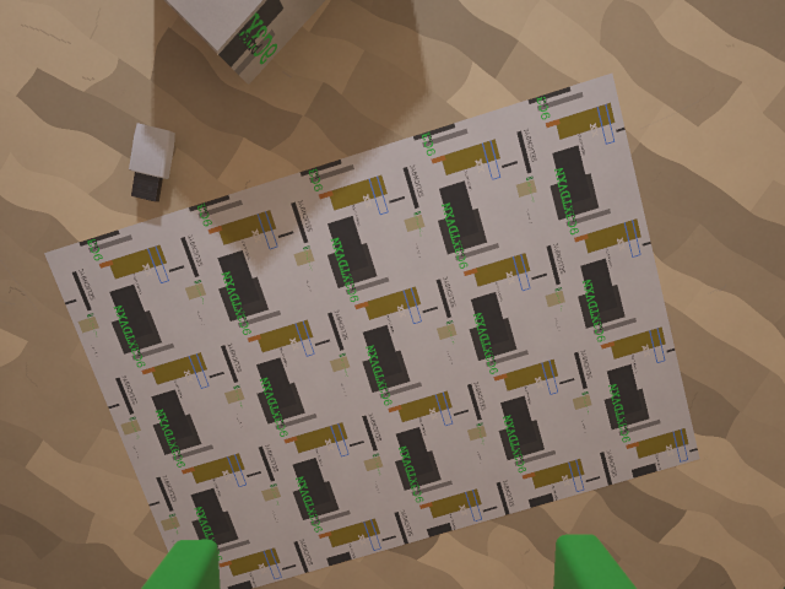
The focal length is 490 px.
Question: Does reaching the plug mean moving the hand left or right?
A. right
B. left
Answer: B

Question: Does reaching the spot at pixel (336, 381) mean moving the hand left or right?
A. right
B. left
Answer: B

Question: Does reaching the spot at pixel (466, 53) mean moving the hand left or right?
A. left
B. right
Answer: B

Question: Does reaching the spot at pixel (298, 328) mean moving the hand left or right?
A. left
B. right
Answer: A

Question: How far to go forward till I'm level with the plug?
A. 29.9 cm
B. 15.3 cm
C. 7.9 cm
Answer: B

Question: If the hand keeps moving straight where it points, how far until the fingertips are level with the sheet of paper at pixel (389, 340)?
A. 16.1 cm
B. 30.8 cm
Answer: A

